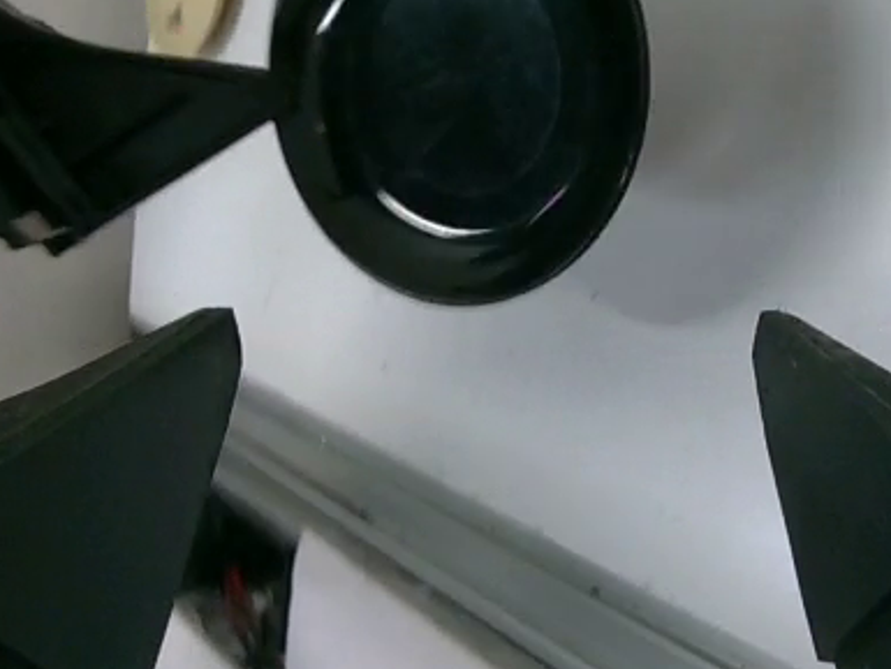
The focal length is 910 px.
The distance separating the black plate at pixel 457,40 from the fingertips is 6.4 inches.
